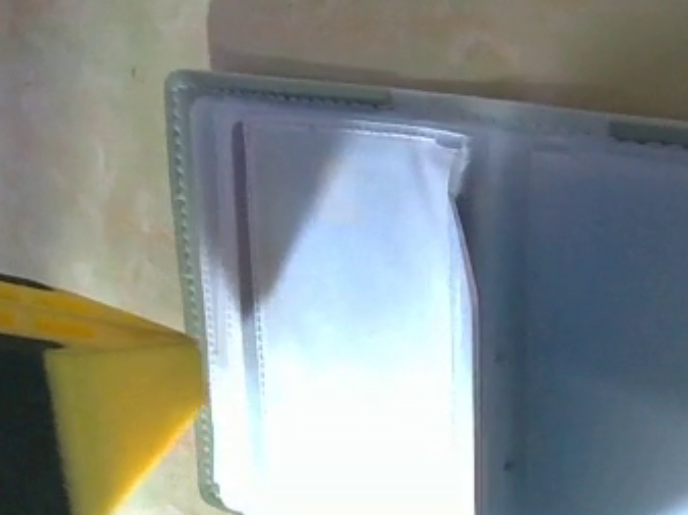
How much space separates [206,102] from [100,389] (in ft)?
0.206

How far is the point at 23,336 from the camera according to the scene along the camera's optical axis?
14.2cm

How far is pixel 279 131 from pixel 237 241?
0.093 feet

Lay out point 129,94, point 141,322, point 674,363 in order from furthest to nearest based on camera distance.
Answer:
point 129,94, point 141,322, point 674,363

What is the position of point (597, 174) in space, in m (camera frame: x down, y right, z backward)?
(-0.012, 0.037, -0.112)

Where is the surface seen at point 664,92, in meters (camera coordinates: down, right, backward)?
(-0.023, 0.045, -0.106)

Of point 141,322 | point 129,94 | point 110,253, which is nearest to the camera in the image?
point 141,322

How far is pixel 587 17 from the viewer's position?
11.2 centimetres

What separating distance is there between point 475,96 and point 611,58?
0.025 metres

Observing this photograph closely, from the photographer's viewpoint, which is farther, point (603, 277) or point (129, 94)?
point (129, 94)

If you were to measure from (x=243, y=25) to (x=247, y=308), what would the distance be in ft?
0.193

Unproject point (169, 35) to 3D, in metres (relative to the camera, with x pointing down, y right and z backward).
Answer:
(-0.049, -0.038, -0.183)

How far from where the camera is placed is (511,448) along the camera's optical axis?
0.431 feet

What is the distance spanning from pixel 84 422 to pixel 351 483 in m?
0.055

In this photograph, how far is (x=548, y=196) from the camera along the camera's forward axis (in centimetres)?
11.8

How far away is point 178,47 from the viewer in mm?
181

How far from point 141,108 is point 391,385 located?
0.094m

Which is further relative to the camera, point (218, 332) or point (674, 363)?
point (218, 332)

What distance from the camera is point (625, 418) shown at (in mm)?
115

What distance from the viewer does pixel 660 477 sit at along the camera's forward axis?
0.368ft

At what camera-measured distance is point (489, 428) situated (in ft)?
0.436

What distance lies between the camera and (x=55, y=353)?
5.41 inches

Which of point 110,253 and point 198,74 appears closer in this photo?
point 198,74
